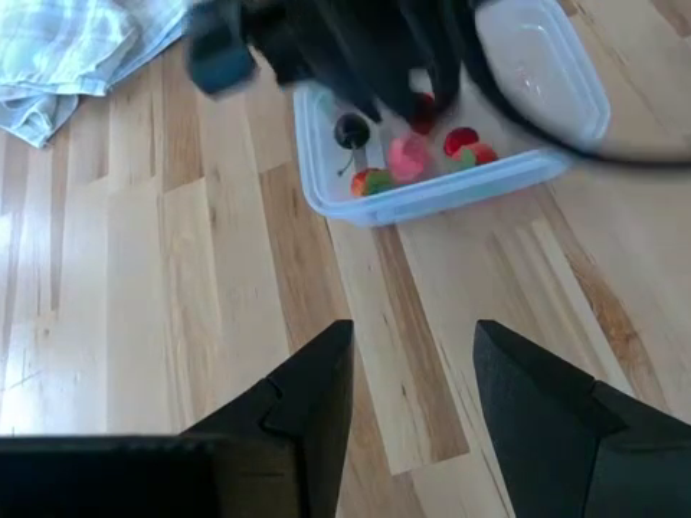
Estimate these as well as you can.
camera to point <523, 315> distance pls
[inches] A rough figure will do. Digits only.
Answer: 10
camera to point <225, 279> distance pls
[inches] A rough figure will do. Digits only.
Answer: 13
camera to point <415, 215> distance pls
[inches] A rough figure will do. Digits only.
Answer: 11
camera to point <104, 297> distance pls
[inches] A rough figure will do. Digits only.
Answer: 14
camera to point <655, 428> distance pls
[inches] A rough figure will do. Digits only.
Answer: 2
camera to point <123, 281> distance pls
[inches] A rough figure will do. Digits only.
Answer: 14
